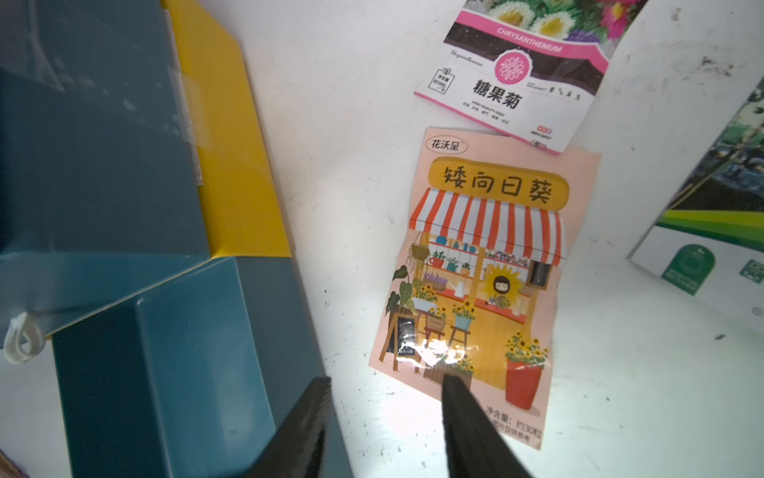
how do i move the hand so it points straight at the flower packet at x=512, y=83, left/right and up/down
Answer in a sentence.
In the wrist camera view, aligning the jaws with the flower packet at x=512, y=83 takes a move of 9.2cm to the right and 9.4cm up.
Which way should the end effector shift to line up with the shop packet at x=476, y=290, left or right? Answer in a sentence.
To reach the shop packet at x=476, y=290, the hand has to go right.
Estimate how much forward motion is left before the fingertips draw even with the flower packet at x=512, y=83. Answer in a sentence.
The remaining forward travel before the fingers are even with the flower packet at x=512, y=83 is 15.6cm.
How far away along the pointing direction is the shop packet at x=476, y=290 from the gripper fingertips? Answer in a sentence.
The forward distance from the fingertips along the gripper's pointing direction to the shop packet at x=476, y=290 is 9.2cm.
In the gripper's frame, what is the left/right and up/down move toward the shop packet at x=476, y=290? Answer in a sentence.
It's 6.5cm to the right and 2.8cm down in the gripper's frame.
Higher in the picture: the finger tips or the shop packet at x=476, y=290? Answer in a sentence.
The shop packet at x=476, y=290 is higher in the picture.
